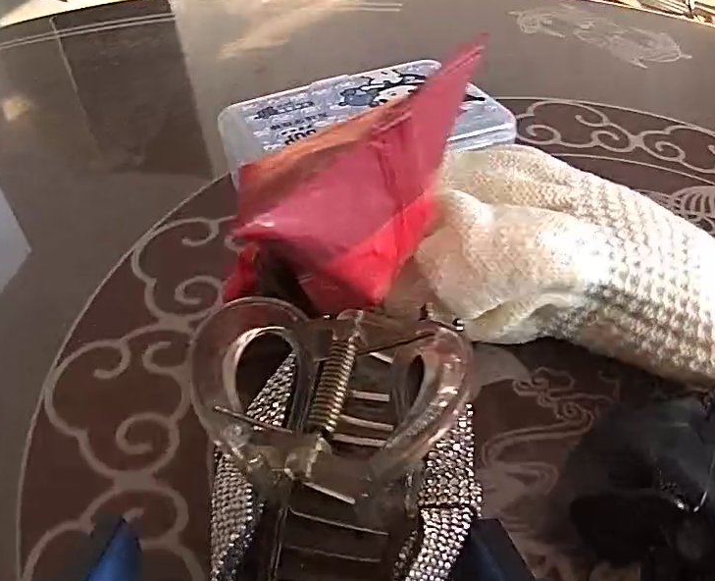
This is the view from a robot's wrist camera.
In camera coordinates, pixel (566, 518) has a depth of 124 mm.
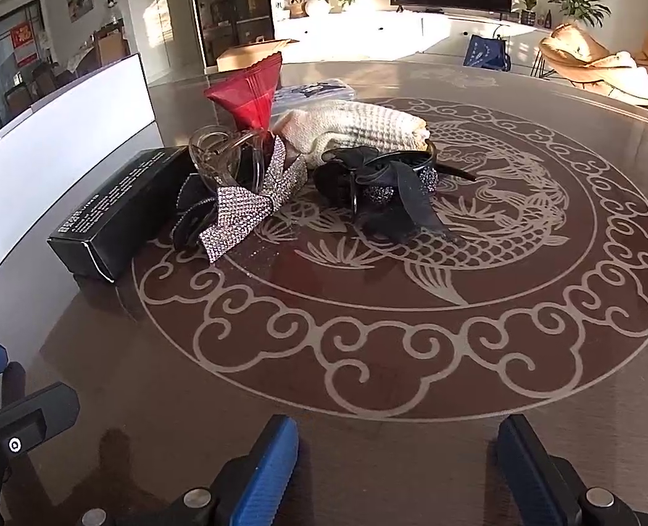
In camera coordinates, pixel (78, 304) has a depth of 200 mm.
